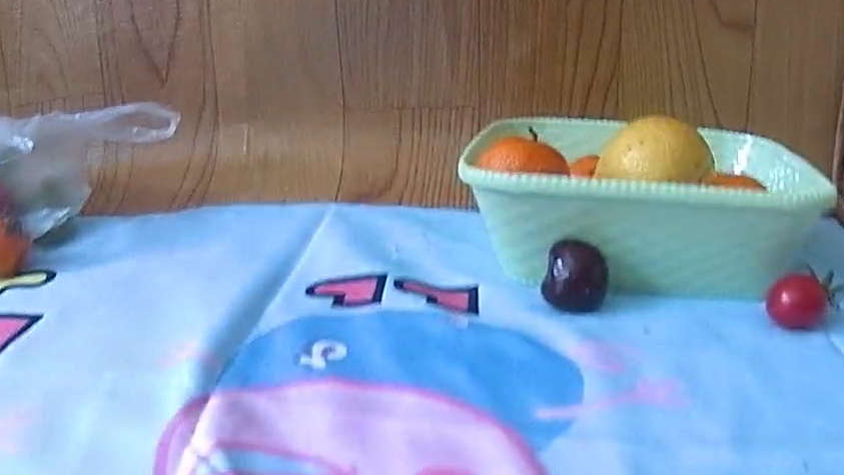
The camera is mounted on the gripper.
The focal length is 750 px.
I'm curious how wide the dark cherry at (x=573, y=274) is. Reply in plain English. 2.6 centimeters
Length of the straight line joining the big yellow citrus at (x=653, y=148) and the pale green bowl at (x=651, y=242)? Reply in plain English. I'd say 5.2 centimeters.
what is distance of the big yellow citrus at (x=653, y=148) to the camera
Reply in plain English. It's roughly 33.5 centimeters from the lens.
